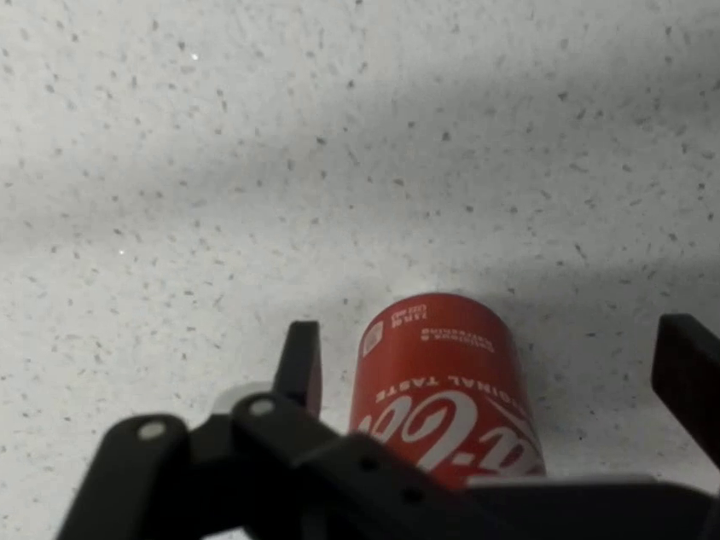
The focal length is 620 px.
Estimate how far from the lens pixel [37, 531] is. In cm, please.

29.7 cm.

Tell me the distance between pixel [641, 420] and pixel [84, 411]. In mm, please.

223 mm.

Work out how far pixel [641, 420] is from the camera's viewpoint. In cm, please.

23.9 cm.

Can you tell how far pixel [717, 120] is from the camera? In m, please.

0.184 m.

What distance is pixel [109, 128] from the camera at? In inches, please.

7.9 in.

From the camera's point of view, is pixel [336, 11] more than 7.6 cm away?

Yep.

